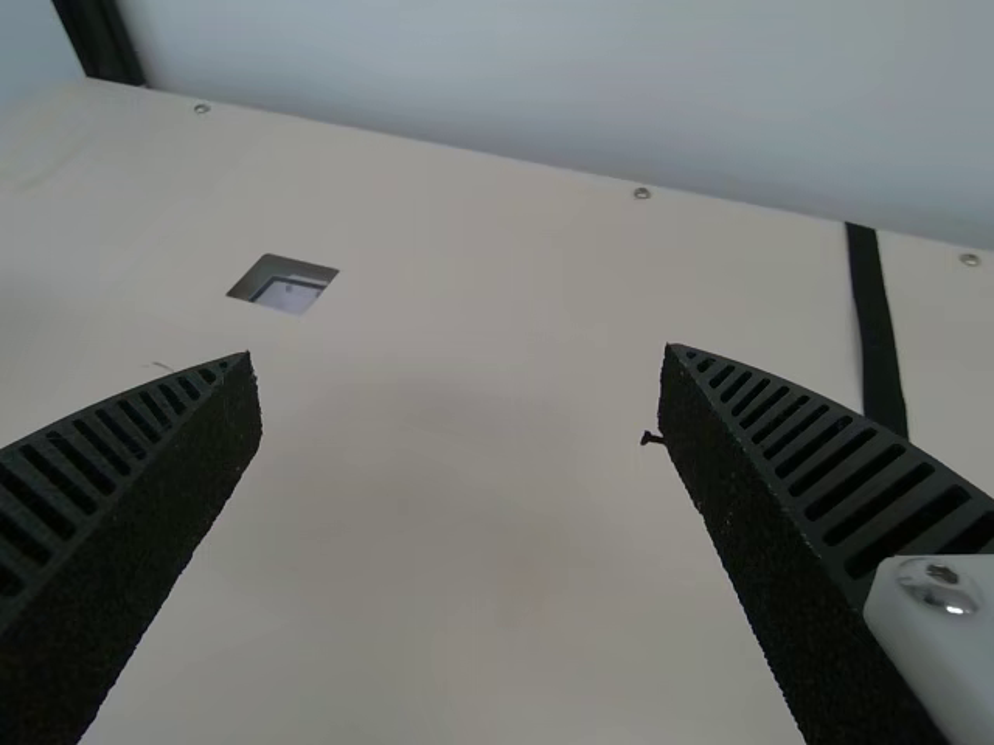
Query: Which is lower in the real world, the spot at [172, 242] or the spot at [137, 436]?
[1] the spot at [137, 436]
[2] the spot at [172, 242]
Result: 2
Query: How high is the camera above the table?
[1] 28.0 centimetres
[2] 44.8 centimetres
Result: 1
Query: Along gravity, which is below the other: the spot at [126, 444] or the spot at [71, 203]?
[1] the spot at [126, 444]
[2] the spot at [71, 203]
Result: 2
